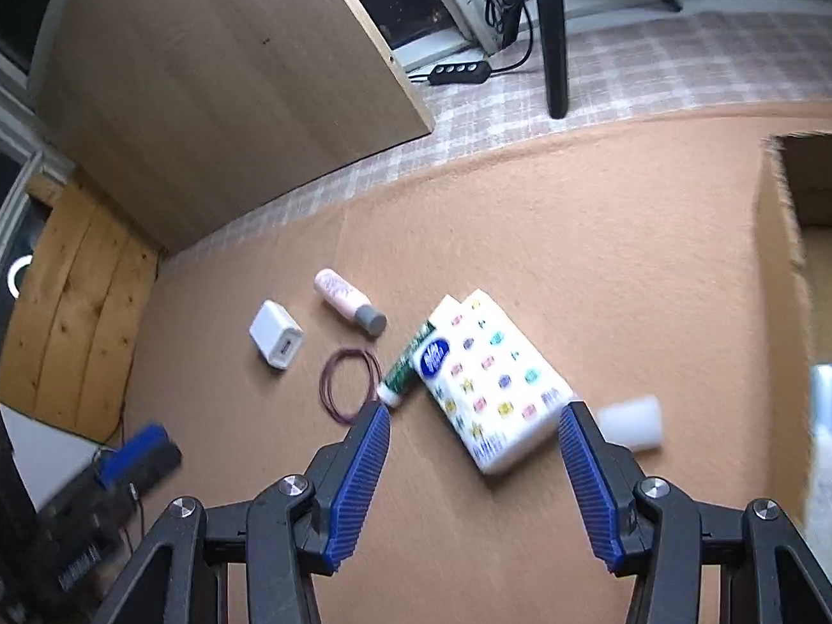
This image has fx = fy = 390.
> Scanning the image right to left, which of the tissue pack at x=493, y=382 or the white cap at x=631, y=420 would the arm reach last?
the tissue pack
> After rotating the frame by 180°, which direction from the white cap at x=631, y=420, right or left, would you look to find the tissue pack at x=493, y=382?
right
